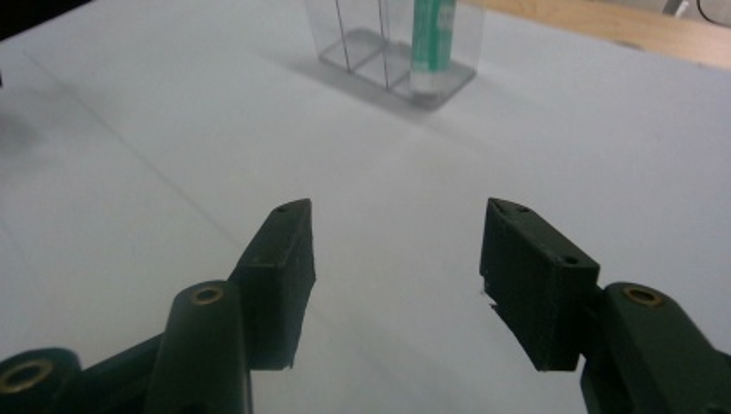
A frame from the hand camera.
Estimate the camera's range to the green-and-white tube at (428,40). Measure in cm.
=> The depth is 23.3 cm.
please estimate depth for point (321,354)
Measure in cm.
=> Depth: 17.3 cm.
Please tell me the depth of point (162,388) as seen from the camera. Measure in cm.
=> Maybe 4.9 cm.
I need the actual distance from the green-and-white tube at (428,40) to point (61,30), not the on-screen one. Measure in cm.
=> I get 43.0 cm.
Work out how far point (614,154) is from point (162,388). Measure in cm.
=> My estimate is 25.4 cm.
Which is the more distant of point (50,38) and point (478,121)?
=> Point (50,38) is farther.
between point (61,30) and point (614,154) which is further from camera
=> Point (61,30) is further away.
